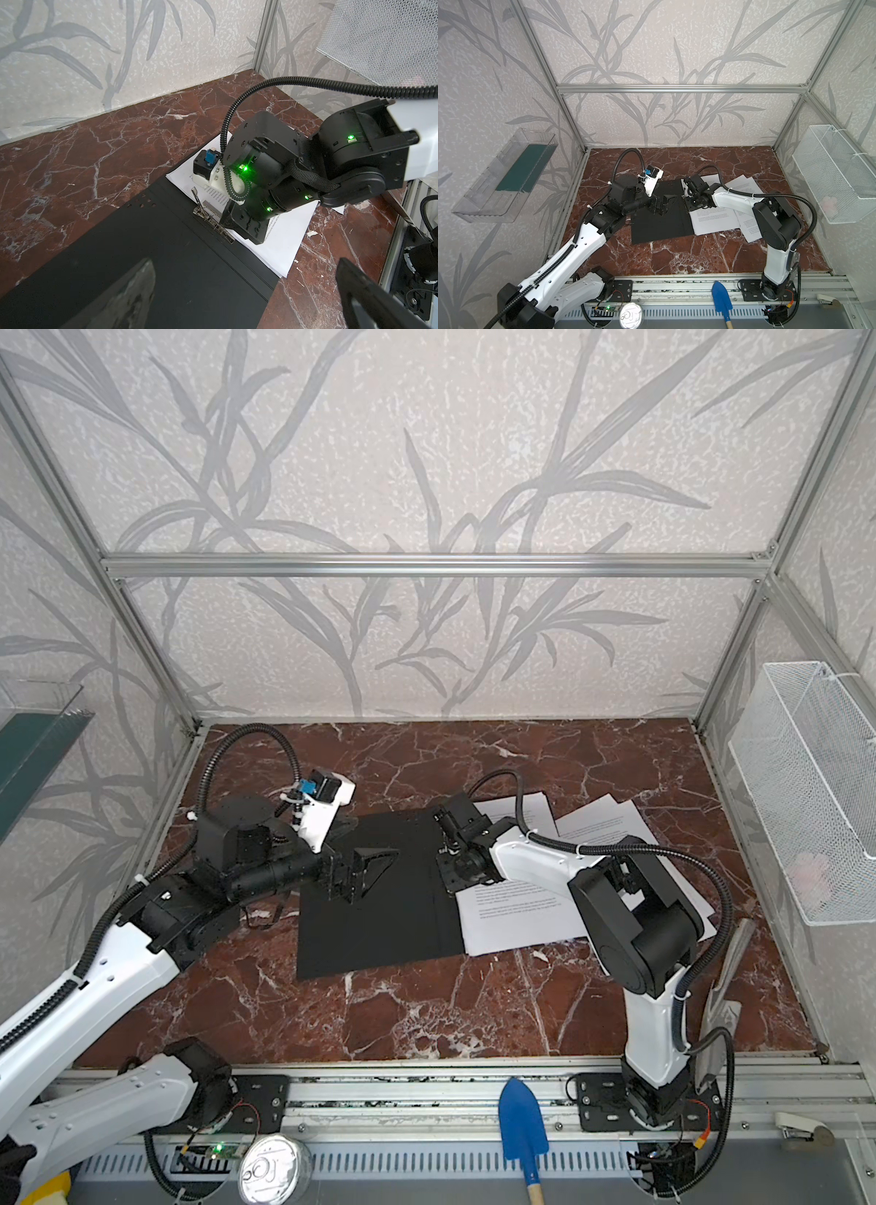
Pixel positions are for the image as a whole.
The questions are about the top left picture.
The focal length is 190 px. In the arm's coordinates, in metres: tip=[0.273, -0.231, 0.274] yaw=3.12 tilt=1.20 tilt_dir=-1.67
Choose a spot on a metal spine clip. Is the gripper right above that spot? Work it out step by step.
Metal spine clip: at (213, 225)
Spot straight below the gripper: (206, 316)
Gap right in the image ≈ -0.005 m, ignoring height (the point only appears right of the landing spot because of the viewpoint)
Gap up in the image ≈ 0.134 m
Image right, in the arm's axes = (cos(yaw), sin(yaw)) = (cos(3.12), sin(3.12)) = (-1.000, 0.022)
Image up, in the arm's axes = (-sin(yaw), cos(yaw)) = (-0.022, -1.000)
Move = gap right × image right + gap up × image up = -0.005 × (-1.000, 0.022) + 0.134 × (-0.022, -1.000) = (0.002, -0.134) m
New position = tip + move = (0.273, -0.231) + (0.002, -0.134) = (0.275, -0.365) m
Distance to move = √(0.002² + (-0.134)²) = 0.134 m
Lined up (within 0.02 m)? 0.134 ≥ 0.02, so no
